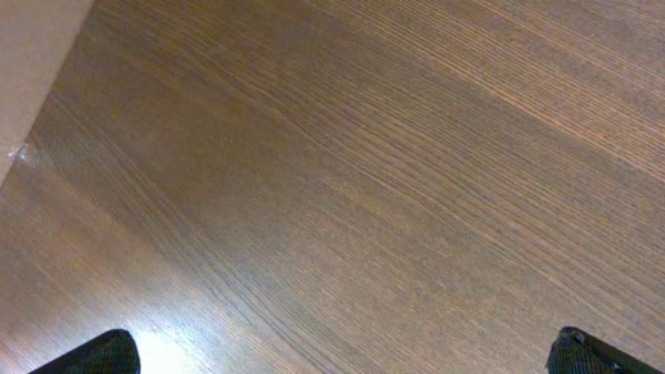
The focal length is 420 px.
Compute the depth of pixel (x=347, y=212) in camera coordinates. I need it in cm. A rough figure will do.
36 cm or so.

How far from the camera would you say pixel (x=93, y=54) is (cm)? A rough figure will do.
I'd estimate 47 cm.

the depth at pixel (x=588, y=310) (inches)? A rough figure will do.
12 in, roughly.

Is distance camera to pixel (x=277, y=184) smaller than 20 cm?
no

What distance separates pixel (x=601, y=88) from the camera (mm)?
I'd estimate 306 mm.

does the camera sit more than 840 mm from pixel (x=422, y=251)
no

